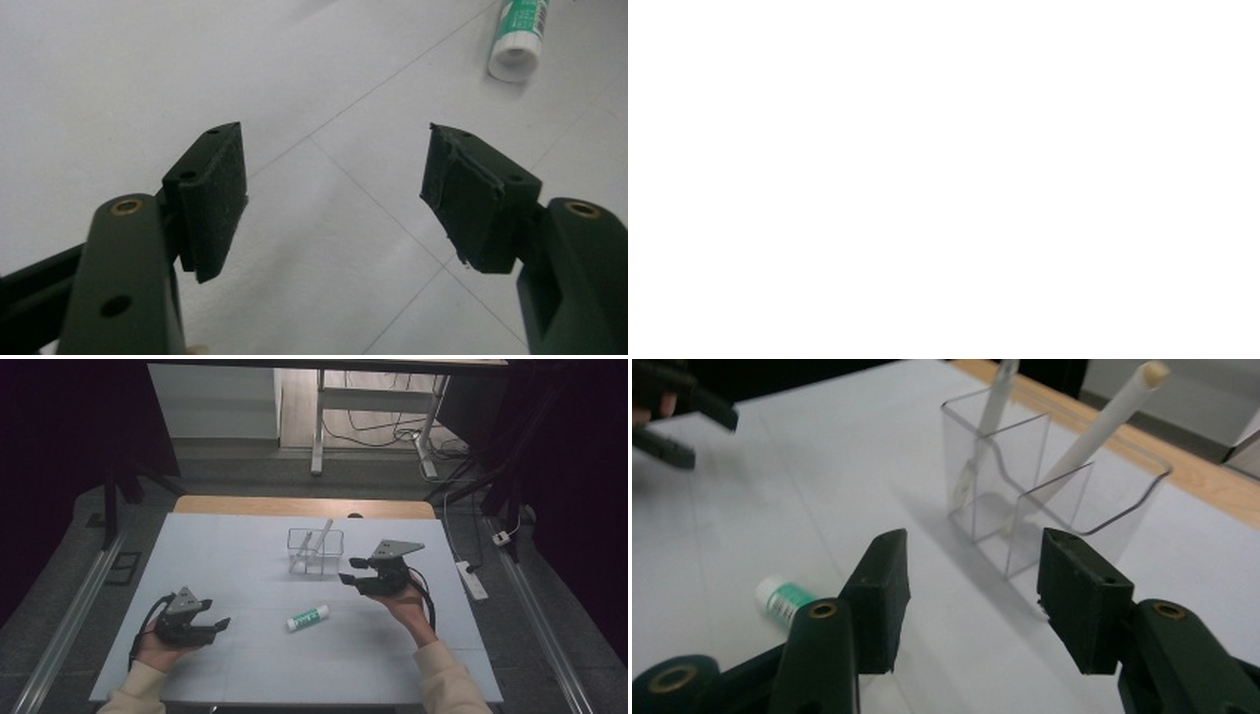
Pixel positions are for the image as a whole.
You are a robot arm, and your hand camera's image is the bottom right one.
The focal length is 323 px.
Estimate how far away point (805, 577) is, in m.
0.247
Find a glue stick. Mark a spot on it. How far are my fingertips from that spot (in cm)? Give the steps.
Where the fingertips would meet: at (971, 554), depth ≈ 11.2 cm
Glue stick: at (783, 602), depth ≈ 20.2 cm
Ahead = object depth − fingertip depth = 20.2 − 11.2 = 9.0 cm
Right of the fingertips ≈ -11.0 cm
Down from the fingertips ≈ 3.5 cm
Total distance = √(ahead² + right² + down²) = √(9.0² + (-11.0)² + 3.5²) = 14.6 cm
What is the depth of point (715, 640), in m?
0.213
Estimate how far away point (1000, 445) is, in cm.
20.3
